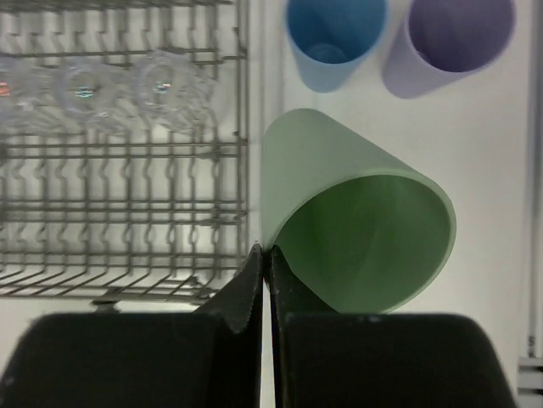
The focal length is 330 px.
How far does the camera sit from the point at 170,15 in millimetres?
412

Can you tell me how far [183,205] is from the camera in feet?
1.387

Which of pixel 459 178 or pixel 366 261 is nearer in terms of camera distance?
pixel 366 261

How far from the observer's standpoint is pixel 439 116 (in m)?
0.395

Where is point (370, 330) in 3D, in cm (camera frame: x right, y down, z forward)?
(1.0, 1.2, 3.2)

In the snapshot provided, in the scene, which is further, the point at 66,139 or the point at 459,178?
the point at 66,139

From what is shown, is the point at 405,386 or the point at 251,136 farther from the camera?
the point at 251,136

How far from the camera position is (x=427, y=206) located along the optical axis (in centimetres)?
15.4

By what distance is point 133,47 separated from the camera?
41.7cm

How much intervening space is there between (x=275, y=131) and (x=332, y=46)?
23.2 centimetres

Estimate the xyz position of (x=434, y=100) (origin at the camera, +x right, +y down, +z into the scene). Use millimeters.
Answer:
(198, -125, 395)

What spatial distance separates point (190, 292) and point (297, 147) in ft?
0.945

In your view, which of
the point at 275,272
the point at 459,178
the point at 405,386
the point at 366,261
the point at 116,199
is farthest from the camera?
the point at 116,199

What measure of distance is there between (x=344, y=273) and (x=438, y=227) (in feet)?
0.191

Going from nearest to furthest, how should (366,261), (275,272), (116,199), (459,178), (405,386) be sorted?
1. (405,386)
2. (275,272)
3. (366,261)
4. (459,178)
5. (116,199)

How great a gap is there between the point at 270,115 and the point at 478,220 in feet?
0.935

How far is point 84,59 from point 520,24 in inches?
19.10

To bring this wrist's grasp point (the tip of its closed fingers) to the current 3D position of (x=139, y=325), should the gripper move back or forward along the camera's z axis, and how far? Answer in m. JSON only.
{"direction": "back", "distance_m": 0.116}

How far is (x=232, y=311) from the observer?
0.077 metres

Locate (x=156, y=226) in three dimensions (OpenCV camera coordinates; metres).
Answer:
(-0.146, 0.028, 0.427)

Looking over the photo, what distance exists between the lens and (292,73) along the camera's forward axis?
1.331 ft

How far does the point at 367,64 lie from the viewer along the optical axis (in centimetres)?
39.8

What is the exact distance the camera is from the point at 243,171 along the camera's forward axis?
16.37 inches

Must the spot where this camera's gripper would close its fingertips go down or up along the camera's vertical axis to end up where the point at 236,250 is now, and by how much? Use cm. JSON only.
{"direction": "down", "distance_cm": 3.7}

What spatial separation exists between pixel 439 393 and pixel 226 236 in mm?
398

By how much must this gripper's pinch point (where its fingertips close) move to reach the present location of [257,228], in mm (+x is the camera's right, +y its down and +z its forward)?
(-14, 9, 270)

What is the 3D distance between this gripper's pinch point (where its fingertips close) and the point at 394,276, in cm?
7.1
